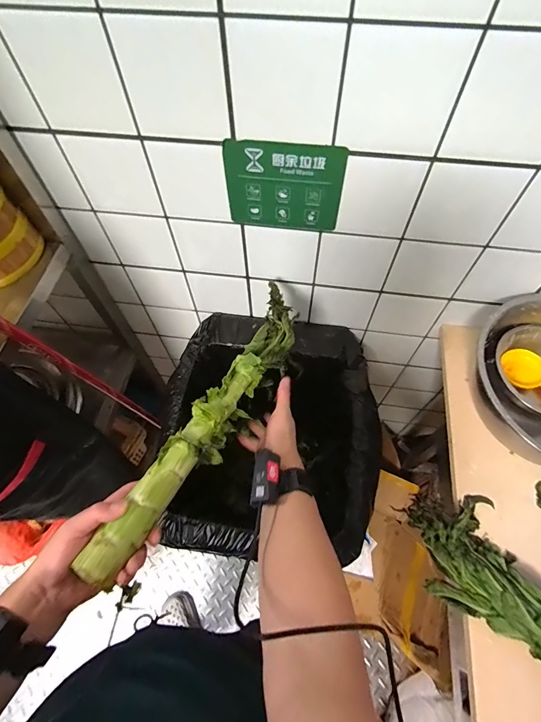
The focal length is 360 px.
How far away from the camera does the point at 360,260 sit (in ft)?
2.357

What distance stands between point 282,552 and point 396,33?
0.617m

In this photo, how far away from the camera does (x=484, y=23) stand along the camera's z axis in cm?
38.8

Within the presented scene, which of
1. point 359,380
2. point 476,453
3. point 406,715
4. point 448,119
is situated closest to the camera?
point 448,119

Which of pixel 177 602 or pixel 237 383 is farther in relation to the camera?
pixel 177 602

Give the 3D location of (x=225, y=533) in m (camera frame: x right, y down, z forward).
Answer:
(-0.092, 0.350, 0.725)

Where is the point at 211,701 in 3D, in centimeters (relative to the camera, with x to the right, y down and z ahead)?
(-5.6, 32.8, 34.3)

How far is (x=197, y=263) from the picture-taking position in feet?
3.661

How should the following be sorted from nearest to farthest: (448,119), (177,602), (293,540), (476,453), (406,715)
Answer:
(293,540), (448,119), (476,453), (406,715), (177,602)

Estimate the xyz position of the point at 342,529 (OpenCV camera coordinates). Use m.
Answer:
(0.148, 0.344, 0.730)

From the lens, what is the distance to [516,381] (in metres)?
0.766

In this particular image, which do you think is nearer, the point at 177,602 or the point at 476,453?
the point at 476,453

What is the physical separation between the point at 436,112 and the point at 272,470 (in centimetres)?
51.9

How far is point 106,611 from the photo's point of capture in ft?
4.027

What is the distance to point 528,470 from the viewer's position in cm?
68.7

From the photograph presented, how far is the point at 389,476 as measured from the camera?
4.215 feet

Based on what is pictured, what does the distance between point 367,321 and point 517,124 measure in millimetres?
471

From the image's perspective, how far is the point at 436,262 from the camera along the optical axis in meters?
0.694

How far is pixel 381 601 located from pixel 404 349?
78.4 cm

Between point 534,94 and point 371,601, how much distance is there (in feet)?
4.241

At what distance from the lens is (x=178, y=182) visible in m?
0.633

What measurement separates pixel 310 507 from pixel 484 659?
0.408m

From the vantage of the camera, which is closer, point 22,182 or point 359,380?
point 22,182
